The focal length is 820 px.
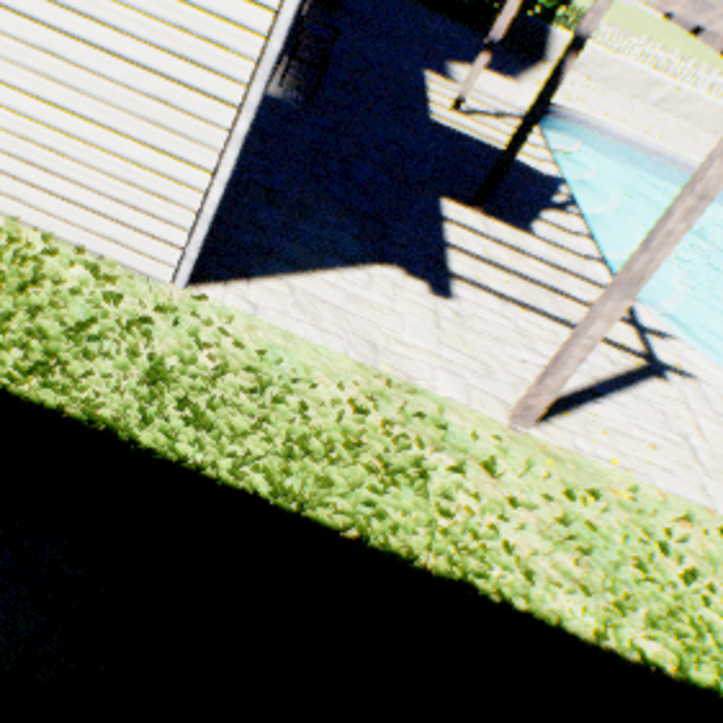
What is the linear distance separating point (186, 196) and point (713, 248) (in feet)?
62.3

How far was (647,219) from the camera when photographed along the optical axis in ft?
72.5

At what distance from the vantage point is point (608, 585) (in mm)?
6092

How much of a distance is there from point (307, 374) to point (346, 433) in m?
0.76

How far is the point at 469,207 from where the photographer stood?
449 inches

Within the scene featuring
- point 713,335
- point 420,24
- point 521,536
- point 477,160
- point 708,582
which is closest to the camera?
point 521,536

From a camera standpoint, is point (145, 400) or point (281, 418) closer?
point (145, 400)

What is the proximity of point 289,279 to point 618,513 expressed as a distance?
130 inches

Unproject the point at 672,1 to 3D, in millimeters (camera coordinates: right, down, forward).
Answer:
(1806, -2184, 5670)

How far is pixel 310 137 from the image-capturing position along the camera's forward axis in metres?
11.0

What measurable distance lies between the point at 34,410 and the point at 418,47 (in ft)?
54.4

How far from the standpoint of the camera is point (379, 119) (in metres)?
13.1

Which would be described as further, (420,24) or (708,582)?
(420,24)

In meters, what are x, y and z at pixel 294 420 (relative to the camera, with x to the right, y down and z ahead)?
(-0.50, 0.42, 5.79)

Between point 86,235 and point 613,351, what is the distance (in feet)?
19.2

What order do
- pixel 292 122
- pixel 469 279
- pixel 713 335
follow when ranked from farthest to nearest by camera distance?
pixel 713 335, pixel 292 122, pixel 469 279

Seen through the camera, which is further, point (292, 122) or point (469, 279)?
point (292, 122)

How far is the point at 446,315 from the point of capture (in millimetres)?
8428

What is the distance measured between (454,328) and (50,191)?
402 centimetres

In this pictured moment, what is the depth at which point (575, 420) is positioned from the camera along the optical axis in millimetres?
7832

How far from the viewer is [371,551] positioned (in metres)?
4.94

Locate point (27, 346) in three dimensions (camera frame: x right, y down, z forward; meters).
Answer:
(-2.15, -0.10, 4.97)

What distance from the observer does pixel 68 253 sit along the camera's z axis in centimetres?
607
